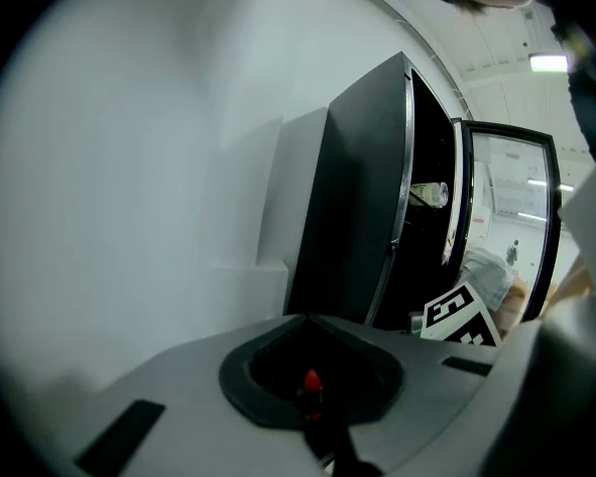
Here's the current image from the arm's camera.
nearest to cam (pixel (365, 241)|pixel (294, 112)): pixel (365, 241)
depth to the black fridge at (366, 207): 303 millimetres
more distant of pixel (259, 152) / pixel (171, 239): pixel (259, 152)
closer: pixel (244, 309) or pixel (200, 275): pixel (200, 275)
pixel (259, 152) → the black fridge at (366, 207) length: 322 millimetres
